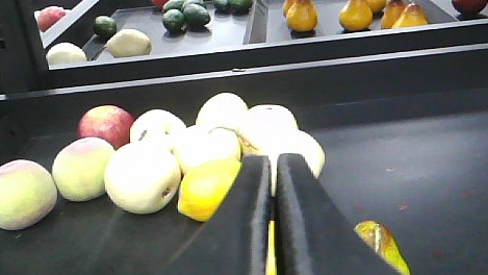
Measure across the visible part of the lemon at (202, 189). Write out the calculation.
Physical span: about 7.0 cm
Edge pixels: (187, 215), (220, 159)
Span in the image = sqrt((220 - 187)^2 + (215 - 159)^2) = 65 px
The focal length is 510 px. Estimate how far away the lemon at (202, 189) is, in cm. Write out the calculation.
Depth = focal length * physical span / span in the image = 510 * 7.0 / 65 = 54.9 cm
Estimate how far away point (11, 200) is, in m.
0.58
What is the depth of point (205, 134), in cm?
63.9
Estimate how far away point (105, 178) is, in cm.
60.0
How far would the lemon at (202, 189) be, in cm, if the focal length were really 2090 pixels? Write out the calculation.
Depth = focal length * physical span / span in the image = 2090 * 7.0 / 65 = 225.1 cm
